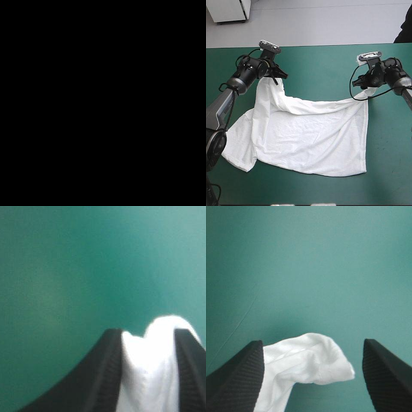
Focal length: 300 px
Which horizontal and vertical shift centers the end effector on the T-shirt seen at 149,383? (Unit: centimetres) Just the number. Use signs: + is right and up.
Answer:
0.0, -1.0
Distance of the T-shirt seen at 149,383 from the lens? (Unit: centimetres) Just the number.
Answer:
11.6
